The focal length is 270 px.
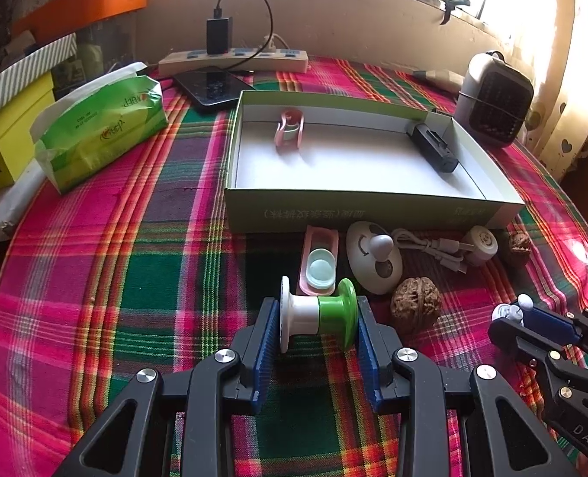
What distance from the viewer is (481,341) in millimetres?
129

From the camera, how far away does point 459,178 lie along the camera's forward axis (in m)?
0.231

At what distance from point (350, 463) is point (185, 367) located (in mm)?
91

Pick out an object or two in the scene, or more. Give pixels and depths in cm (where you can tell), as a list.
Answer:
- white oval fan (373,262): 13.6 cm
- open green box (358,208): 15.5 cm
- white cable (446,246)
- phone (213,87): 28.5 cm
- green tissue pack (98,128): 17.7 cm
- power strip (232,59): 34.9 cm

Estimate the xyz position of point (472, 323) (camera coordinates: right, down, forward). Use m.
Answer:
(0.113, 0.056, 0.137)

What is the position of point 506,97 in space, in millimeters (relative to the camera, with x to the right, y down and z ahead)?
(291, -199, 243)

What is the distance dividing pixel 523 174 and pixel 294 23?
521mm

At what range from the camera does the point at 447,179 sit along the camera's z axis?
0.227 m

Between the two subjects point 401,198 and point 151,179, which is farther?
point 151,179

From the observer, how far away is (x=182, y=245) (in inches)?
6.13

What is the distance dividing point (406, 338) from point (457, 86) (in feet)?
1.760

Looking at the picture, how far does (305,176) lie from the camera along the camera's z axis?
20.3cm

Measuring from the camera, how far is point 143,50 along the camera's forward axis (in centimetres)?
40.5

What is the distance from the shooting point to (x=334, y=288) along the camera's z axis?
12.2cm

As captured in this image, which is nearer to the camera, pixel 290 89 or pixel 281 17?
pixel 290 89

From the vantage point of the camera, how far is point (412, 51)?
1.554 ft

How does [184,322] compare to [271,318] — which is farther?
[184,322]

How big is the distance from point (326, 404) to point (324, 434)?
16 millimetres
